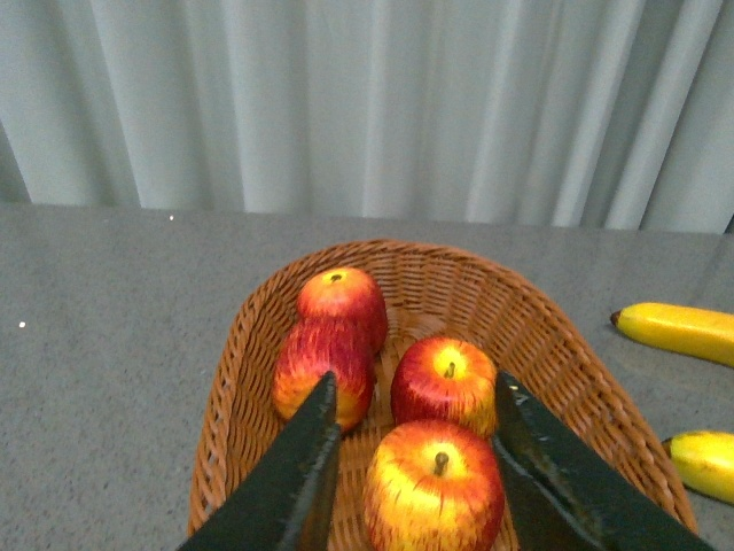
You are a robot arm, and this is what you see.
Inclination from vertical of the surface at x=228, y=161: 2 degrees
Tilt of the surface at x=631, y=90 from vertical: 5 degrees
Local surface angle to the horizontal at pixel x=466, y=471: 12 degrees
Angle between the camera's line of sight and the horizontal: 31 degrees
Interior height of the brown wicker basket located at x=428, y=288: 58 mm
